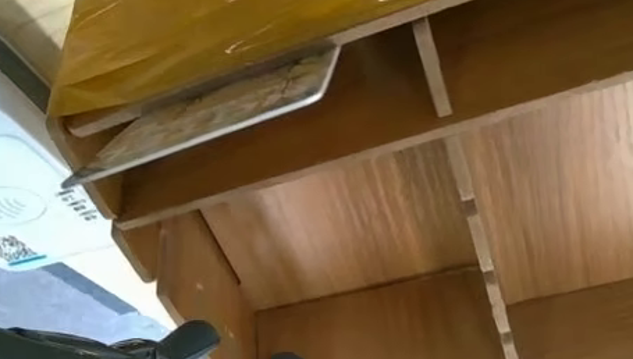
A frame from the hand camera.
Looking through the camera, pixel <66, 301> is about 178.9 centimeters away.
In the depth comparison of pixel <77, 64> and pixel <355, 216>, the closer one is pixel <77, 64>.
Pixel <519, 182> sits 20.6 centimeters from the camera.
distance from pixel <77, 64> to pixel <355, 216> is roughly 10.7 centimeters
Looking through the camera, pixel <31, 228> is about 25.7 centimeters away.
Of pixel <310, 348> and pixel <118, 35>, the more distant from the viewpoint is pixel <310, 348>.
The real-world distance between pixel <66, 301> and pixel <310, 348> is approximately 176.9 centimeters.
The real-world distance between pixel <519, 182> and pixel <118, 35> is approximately 13.5 centimeters.
